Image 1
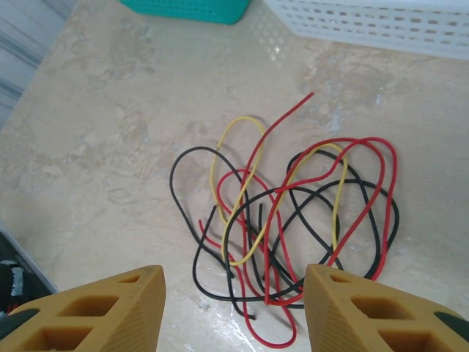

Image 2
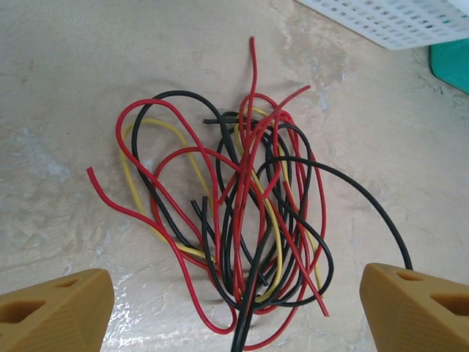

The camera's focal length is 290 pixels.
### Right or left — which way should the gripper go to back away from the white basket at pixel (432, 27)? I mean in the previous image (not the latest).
left

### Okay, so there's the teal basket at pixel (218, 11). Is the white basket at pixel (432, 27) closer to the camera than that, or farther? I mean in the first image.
closer

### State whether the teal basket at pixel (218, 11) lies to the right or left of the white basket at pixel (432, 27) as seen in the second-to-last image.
left

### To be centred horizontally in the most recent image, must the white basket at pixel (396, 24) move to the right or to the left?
left

